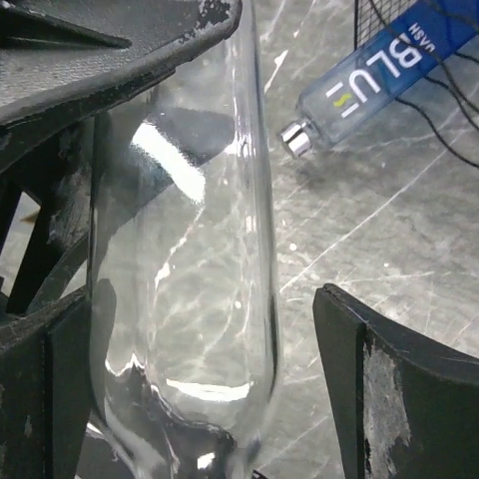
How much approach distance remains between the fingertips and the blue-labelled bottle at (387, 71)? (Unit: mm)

300

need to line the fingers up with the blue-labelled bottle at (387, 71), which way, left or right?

right

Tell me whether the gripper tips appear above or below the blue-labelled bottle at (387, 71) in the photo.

below

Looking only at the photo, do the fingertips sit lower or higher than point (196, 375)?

higher

